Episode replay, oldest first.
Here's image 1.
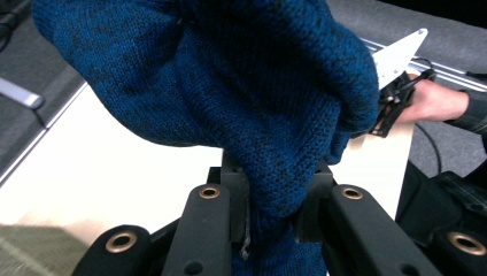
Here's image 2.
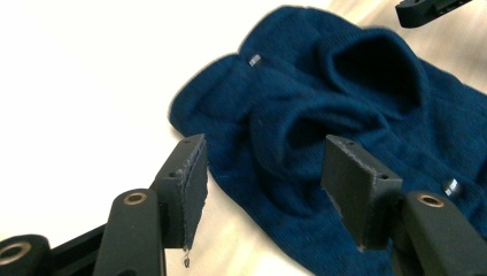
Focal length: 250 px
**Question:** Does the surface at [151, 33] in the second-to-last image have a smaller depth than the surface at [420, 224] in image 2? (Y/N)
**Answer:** N

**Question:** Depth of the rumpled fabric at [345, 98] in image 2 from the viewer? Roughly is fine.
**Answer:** around 17 cm

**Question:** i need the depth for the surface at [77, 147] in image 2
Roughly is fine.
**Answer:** around 18 cm

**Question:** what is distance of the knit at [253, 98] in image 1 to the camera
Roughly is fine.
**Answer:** around 8 cm

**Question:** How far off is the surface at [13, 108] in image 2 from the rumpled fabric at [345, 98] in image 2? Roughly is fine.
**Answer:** around 24 cm

